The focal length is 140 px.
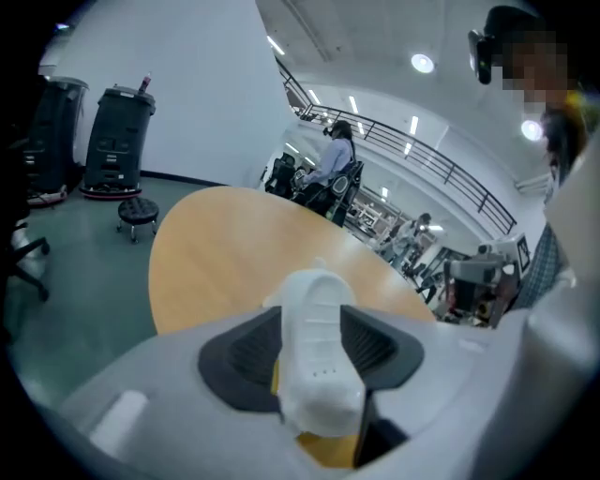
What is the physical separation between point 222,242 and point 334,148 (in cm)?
114.9

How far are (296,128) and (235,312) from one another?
508.5 cm

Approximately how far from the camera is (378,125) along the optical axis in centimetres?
318.5

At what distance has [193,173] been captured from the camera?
1611 millimetres

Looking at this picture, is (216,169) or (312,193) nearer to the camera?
(312,193)

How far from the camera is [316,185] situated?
1128 millimetres

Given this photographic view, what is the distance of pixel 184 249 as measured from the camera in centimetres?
16.9

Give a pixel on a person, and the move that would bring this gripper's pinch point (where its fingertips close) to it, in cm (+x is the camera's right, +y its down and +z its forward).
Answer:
(336, 158), offset (25.8, -70.2, 92.4)

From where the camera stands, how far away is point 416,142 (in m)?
2.868

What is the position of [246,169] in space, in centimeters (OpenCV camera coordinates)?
(-103.0, -127.4, 231.2)

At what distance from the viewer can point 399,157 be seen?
9.314ft

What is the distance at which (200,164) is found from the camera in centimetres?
161.1

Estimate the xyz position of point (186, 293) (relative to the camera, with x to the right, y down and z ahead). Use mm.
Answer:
(-132, 62, 128)

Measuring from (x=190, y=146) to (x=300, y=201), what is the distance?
1694mm

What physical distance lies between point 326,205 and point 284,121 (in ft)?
7.641

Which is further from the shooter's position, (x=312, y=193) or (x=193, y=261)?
(x=312, y=193)

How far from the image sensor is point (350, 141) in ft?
3.548

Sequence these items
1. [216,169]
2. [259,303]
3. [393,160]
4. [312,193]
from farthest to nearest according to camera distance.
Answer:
1. [393,160]
2. [216,169]
3. [312,193]
4. [259,303]
